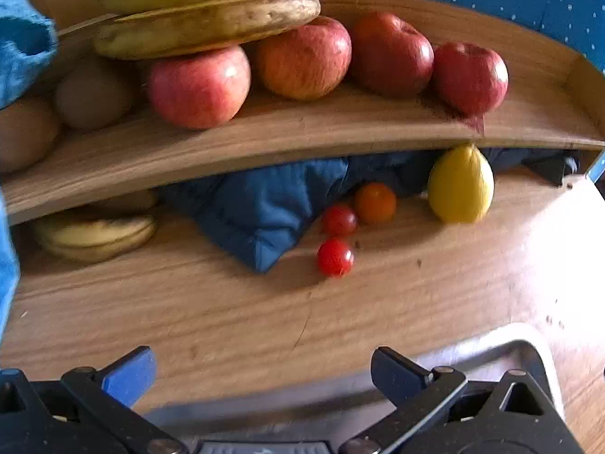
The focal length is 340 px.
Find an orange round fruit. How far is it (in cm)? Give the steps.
Pixel: (375, 201)
Opposite edges: (374, 182), (374, 223)
Apparent span = 223 − 182 = 41 px
Real span ≈ 3.0 cm
Depth = focal length × real span ÷ apparent span = 340 × 3.0 ÷ 41 = 24.9 cm
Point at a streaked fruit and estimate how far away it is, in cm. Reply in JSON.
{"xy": [236, 18], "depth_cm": 13.3}
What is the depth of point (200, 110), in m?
0.171
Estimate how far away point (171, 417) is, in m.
0.171
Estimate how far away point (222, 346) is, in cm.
20.6
